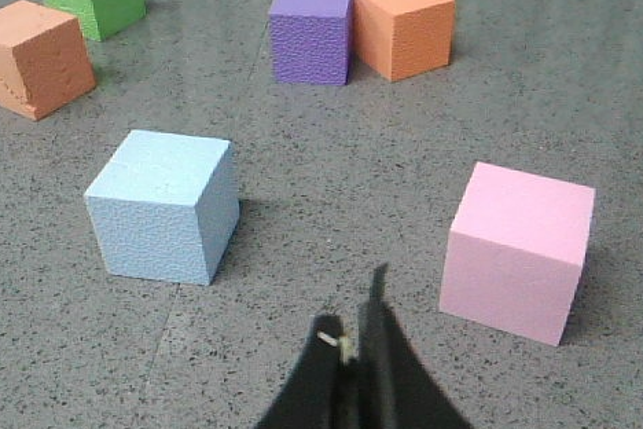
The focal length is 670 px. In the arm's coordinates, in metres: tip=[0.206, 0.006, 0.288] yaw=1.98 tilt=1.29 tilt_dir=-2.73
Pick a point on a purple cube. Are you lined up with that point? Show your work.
Purple cube: at (309, 15)
Going straight down, the gripper lands: below the image
Error right in the image ≈ -0.033 m
Error up in the image ≈ 0.411 m
Image right, in the arm's axes = (cos(yaw), sin(yaw)) = (cos(1.98), sin(1.98)) = (-0.398, 0.917)
Image up, in the arm's axes = (-sin(yaw), cos(yaw)) = (-0.917, -0.398)
Move = error right × image right + error up × image up = -0.033 × (-0.398, 0.917) + 0.411 × (-0.917, -0.398) = (-0.364, -0.194) m
Goal = tip + move = (0.206, 0.006) + (-0.364, -0.194) = (-0.158, -0.188) m
Distance to move = √((-0.364)² + (-0.194)²) = 0.412 m
Lined up (within 0.02 m)? 0.412 ≥ 0.02, so no
